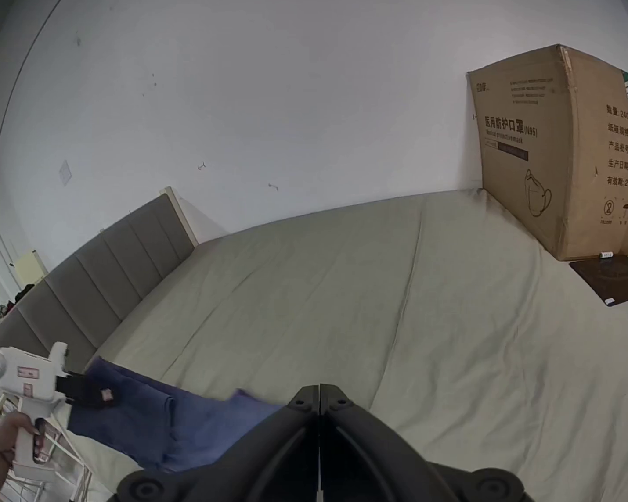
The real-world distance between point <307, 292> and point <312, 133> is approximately 0.726 m.
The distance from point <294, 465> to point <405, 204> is 0.974 m.
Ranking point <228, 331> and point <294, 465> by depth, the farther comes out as point <228, 331>.
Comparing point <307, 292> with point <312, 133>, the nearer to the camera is point <307, 292>.
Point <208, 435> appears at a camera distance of 0.297 m.
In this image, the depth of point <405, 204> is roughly 0.928 m.
